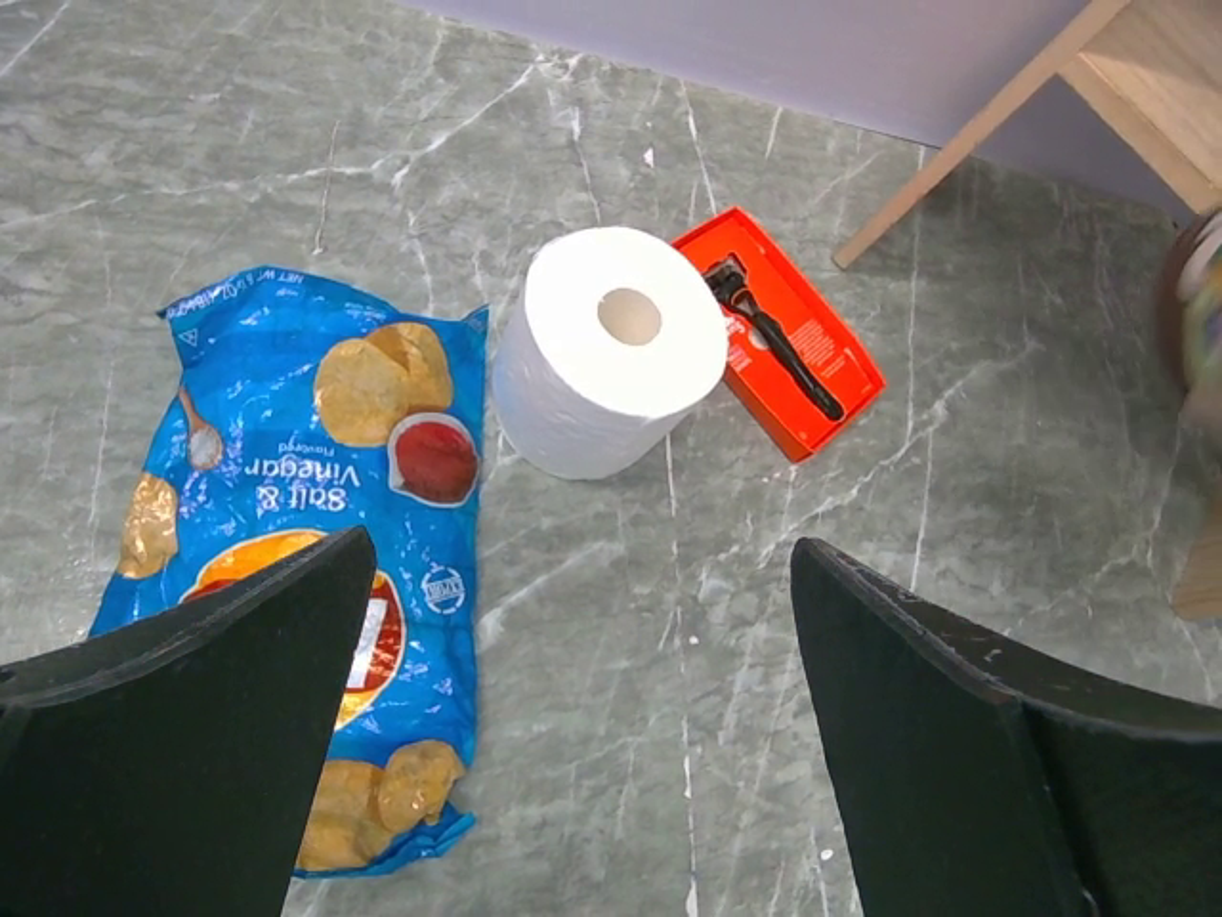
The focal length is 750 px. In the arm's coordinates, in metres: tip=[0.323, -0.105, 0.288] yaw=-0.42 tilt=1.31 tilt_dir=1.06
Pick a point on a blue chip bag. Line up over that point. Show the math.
Blue chip bag: pixel (325, 415)
Going straight down, the gripper lands at: (424, 688)
Offset right in the picture ≈ -0.066 m
Offset up in the picture ≈ 0.127 m
Picture right, in the arm's axes = (cos(yaw), sin(yaw)) = (cos(-0.42), sin(-0.42)) = (0.913, -0.408)
Picture up, in the arm's axes = (-sin(yaw), cos(yaw)) = (0.408, 0.913)
Move = offset right × picture right + offset up × picture up = -0.066 × (0.913, -0.408) + 0.127 × (0.408, 0.913) = (-0.008, 0.143) m
Goal = tip + move = (0.323, -0.105) + (-0.008, 0.143) = (0.315, 0.038) m
Distance to move = √((-0.008)² + 0.143²) = 0.143 m
Lined up to begin with (within 0.02 m)? 0.143 ≥ 0.02, so no
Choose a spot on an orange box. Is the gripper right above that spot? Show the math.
Orange box: pixel (829, 348)
Going straight down, the gripper lands at: (424, 688)
Offset right in the picture ≈ 0.259 m
Offset up in the picture ≈ 0.251 m
Picture right, in the arm's axes = (cos(yaw), sin(yaw)) = (cos(-0.42), sin(-0.42)) = (0.913, -0.408)
Picture up, in the arm's axes = (-sin(yaw), cos(yaw)) = (0.408, 0.913)
Move = offset right × picture right + offset up × picture up = 0.259 × (0.913, -0.408) + 0.251 × (0.408, 0.913) = (0.339, 0.123) m
Goal = tip + move = (0.323, -0.105) + (0.339, 0.123) = (0.662, 0.018) m
Distance to move = √(0.339² + 0.123²) = 0.361 m
Lined up (within 0.02 m)? 0.361 ≥ 0.02, so no
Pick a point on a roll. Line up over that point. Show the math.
Roll: pixel (613, 342)
Going straight down, the gripper lands at: (424, 688)
Offset right in the picture ≈ 0.066 m
Offset up in the picture ≈ 0.162 m
Picture right, in the arm's axes = (cos(yaw), sin(yaw)) = (cos(-0.42), sin(-0.42)) = (0.913, -0.408)
Picture up, in the arm's axes = (-sin(yaw), cos(yaw)) = (0.408, 0.913)
Move = offset right × picture right + offset up × picture up = 0.066 × (0.913, -0.408) + 0.162 × (0.408, 0.913) = (0.126, 0.121) m
Goal = tip + move = (0.323, -0.105) + (0.126, 0.121) = (0.449, 0.016) m
Distance to move = √(0.126² + 0.121²) = 0.175 m
Lined up to begin with (within 0.02 m)? 0.175 ≥ 0.02, so no
